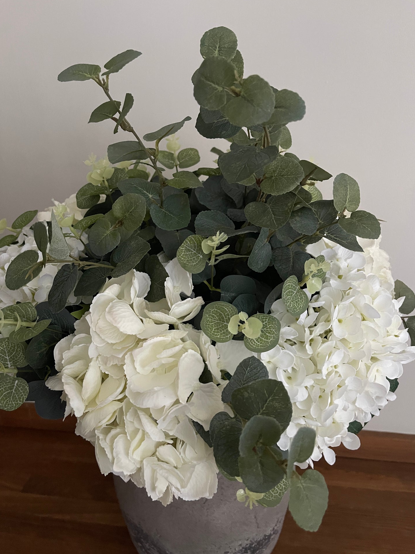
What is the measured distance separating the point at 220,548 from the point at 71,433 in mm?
585

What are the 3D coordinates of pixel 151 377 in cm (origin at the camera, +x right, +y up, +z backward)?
(-5, -9, -38)

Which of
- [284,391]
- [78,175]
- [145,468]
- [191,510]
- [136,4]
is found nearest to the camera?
[284,391]

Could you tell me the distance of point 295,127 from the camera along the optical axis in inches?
30.2

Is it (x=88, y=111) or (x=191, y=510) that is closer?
(x=191, y=510)

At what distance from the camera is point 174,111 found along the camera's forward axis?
30.8 inches

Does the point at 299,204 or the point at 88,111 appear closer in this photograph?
the point at 299,204

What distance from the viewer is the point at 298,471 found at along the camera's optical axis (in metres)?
0.96

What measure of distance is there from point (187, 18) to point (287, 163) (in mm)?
472

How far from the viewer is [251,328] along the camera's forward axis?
0.37 meters

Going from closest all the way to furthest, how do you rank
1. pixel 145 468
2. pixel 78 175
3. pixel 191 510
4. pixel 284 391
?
pixel 284 391, pixel 145 468, pixel 191 510, pixel 78 175

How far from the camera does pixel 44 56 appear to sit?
0.77 m

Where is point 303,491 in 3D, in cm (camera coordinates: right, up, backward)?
(8, -17, -32)

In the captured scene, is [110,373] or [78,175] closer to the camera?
[110,373]

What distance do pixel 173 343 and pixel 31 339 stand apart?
191 millimetres

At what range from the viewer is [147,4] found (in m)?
0.71

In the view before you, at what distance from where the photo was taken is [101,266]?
1.46ft

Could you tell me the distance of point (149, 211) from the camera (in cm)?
48

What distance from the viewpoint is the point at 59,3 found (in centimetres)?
74

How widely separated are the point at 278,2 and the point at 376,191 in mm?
371

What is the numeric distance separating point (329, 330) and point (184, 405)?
0.53 ft

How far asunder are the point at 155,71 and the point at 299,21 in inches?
10.3

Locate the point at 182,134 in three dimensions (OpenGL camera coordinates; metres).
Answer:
(-0.05, 0.27, -0.79)
